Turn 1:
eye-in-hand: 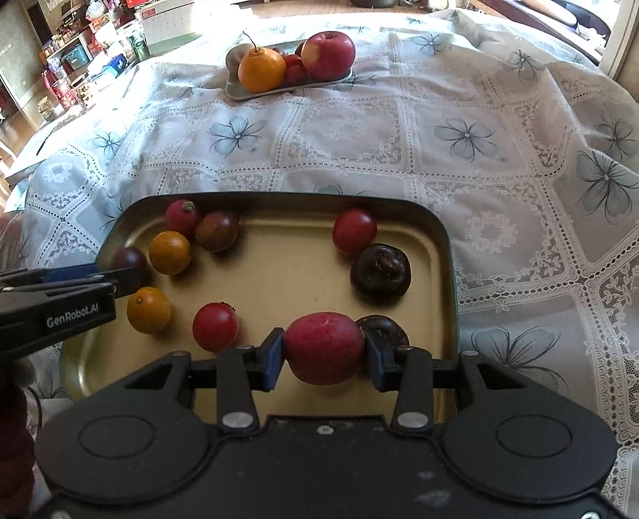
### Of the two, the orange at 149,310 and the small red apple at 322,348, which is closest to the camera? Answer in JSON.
{"estimate": "small red apple"}

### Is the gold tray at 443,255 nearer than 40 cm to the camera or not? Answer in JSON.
{"estimate": true}

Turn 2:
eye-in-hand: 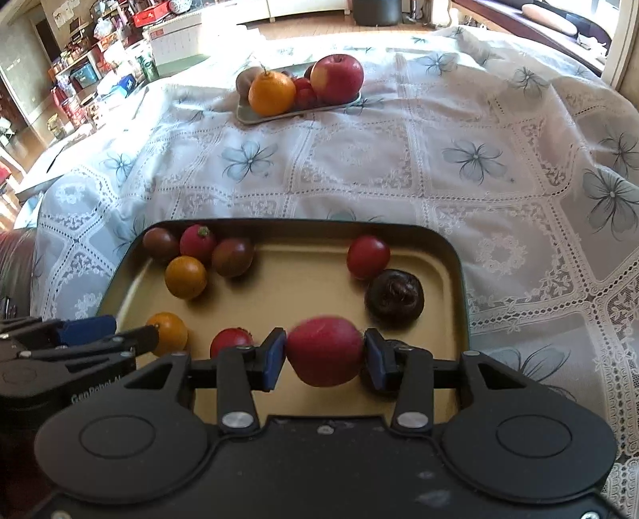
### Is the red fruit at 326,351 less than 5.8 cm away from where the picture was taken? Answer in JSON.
{"estimate": false}

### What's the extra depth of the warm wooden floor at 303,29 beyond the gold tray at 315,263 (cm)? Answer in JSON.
{"estimate_cm": 158.1}

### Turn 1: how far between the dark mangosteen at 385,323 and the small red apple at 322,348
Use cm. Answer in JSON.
{"estimate_cm": 8.3}

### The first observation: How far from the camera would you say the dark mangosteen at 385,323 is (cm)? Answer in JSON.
{"estimate_cm": 18.9}

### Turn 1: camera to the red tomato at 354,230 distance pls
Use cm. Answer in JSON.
{"estimate_cm": 22.5}

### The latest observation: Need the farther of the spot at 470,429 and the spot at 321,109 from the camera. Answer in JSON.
{"estimate": "spot at 321,109"}

